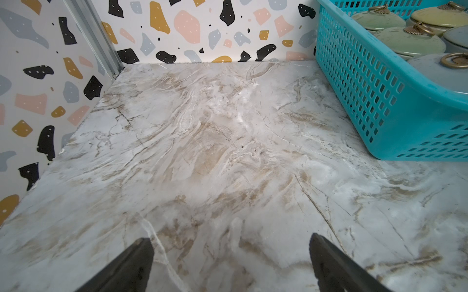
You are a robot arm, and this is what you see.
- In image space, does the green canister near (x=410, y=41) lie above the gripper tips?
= yep
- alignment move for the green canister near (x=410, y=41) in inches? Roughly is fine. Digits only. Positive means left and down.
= [-9, -4]
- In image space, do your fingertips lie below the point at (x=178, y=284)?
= nope
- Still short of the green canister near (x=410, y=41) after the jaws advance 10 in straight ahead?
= nope
